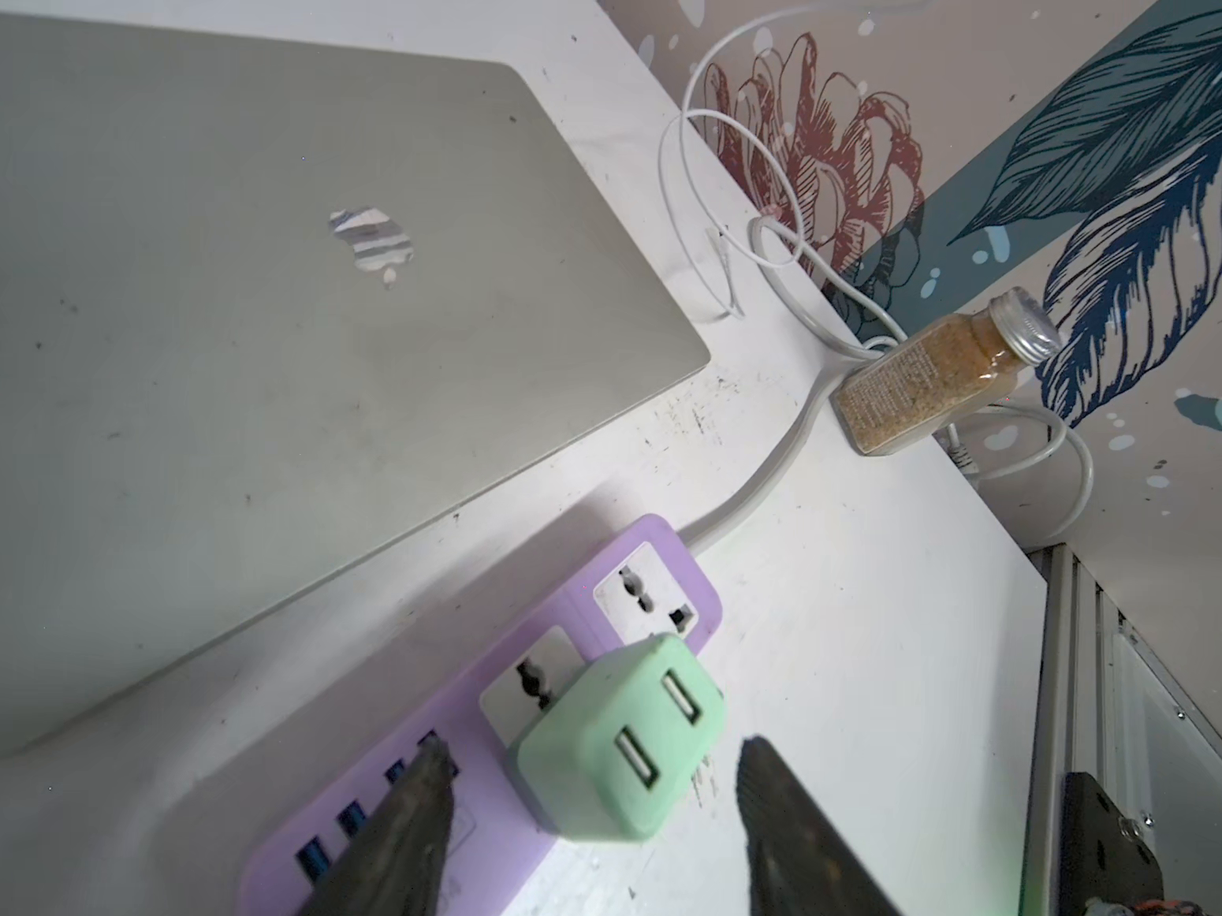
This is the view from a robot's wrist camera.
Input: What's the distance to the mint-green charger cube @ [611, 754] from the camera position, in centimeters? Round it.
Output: The mint-green charger cube @ [611, 754] sits about 11 cm away.
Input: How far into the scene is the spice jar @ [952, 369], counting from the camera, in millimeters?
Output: It's roughly 308 mm from the lens.
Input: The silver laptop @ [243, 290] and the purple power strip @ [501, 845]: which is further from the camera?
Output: the silver laptop
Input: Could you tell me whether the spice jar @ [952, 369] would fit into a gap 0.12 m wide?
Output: yep
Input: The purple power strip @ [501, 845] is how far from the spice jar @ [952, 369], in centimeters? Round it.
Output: approx 32 cm
